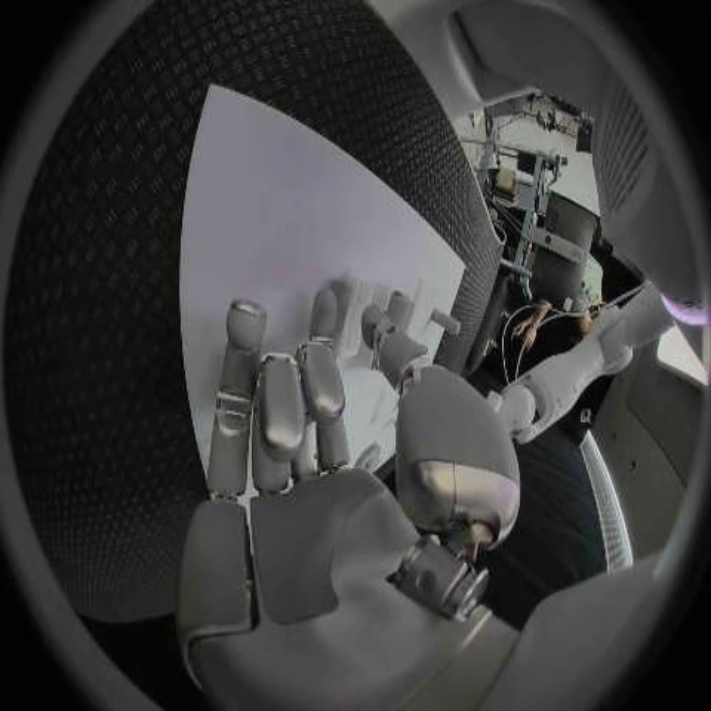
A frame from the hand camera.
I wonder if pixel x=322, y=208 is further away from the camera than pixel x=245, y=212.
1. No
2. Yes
2
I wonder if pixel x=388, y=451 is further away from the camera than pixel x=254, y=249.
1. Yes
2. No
1
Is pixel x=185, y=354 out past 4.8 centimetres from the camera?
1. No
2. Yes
2
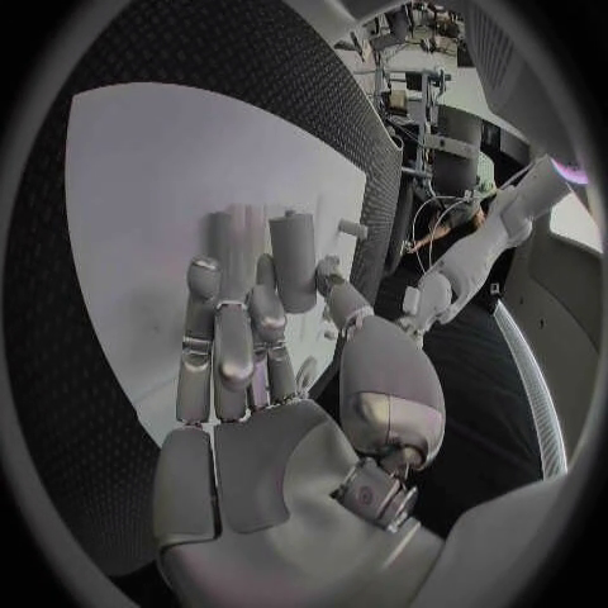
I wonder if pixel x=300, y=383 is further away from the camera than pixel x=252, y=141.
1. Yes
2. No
1
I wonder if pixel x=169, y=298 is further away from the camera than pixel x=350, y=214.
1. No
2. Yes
1
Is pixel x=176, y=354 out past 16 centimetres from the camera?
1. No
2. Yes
1
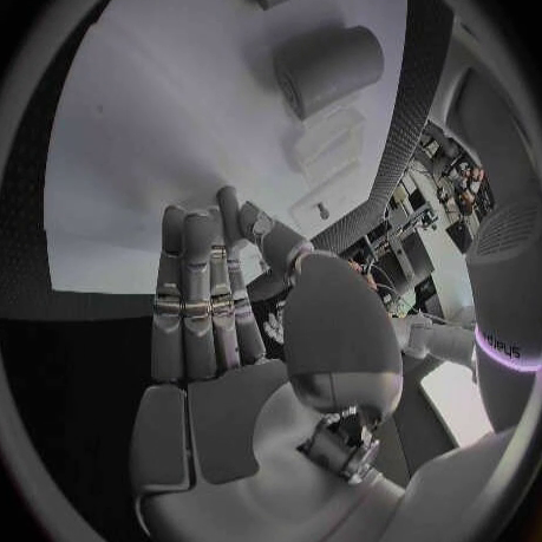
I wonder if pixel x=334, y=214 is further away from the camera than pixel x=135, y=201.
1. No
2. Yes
2
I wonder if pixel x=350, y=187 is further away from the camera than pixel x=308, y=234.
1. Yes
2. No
2
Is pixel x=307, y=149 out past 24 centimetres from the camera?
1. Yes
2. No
2
